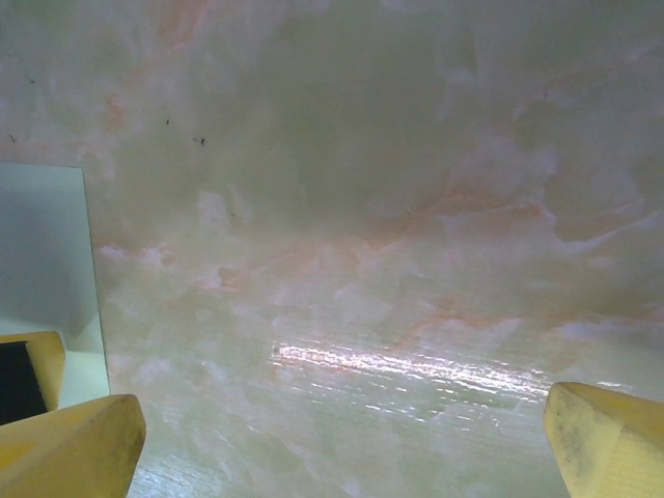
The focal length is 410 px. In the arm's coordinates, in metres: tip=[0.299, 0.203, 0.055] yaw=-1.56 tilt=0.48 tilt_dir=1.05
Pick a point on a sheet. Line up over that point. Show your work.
Sheet: pixel (42, 249)
Going straight down, the gripper lands at: (395, 336)
Offset right in the image ≈ -0.173 m
Offset up in the image ≈ 0.020 m
Image right, in the arm's axes = (cos(yaw), sin(yaw)) = (cos(-1.56), sin(-1.56)) = (0.011, -1.000)
Image up, in the arm's axes = (-sin(yaw), cos(yaw)) = (1.000, 0.011)
Move = offset right · image right + offset up · image up = -0.173 · (0.011, -1.000) + 0.020 · (1.000, 0.011) = (0.018, 0.173) m
Target = tip + move = (0.299, 0.203) + (0.018, 0.173) = (0.317, 0.376) m
Length of the move = √(0.018² + 0.173²) = 0.174 m
Lined up already (within 0.02 m)? 0.174 ≥ 0.02, so no
